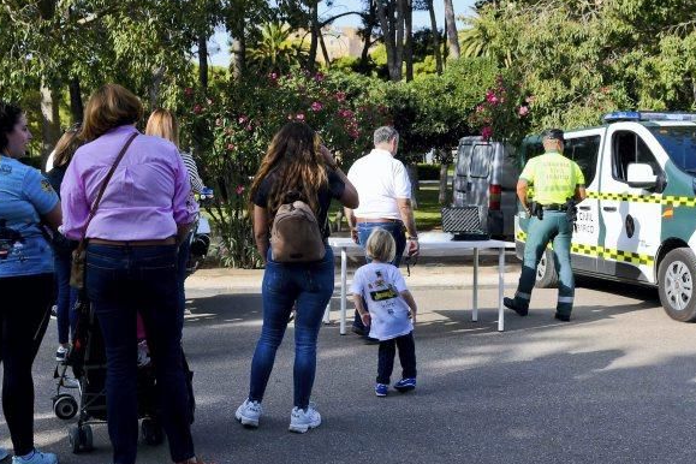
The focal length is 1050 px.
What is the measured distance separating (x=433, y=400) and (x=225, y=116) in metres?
7.67

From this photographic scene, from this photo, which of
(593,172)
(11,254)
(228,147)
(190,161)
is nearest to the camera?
(11,254)

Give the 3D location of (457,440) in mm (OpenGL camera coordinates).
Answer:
(586, -1115, -5655)

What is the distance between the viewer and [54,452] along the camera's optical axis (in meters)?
5.49

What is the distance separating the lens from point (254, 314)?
1026 cm

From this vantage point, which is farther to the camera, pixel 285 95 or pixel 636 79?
pixel 636 79

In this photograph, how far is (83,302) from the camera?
5368mm

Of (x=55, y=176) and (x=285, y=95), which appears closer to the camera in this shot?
(x=55, y=176)

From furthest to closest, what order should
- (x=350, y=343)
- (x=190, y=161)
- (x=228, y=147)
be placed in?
1. (x=228, y=147)
2. (x=350, y=343)
3. (x=190, y=161)

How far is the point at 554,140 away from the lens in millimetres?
9965

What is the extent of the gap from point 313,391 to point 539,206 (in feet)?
12.2

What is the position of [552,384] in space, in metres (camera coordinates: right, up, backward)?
(1.37, -1.02, -7.06)

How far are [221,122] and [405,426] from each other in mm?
8108

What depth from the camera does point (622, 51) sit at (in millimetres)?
17654

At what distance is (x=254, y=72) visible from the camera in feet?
46.4

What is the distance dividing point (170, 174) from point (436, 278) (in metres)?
8.51

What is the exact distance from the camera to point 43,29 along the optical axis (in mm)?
13882

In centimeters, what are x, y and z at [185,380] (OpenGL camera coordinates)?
(-78, -71, -513)

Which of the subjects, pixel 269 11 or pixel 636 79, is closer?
pixel 269 11

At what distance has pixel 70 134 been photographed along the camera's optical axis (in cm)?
722

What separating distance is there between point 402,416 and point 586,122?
38.8ft

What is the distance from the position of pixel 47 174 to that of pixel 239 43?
8.67 meters

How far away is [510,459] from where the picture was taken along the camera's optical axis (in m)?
5.27
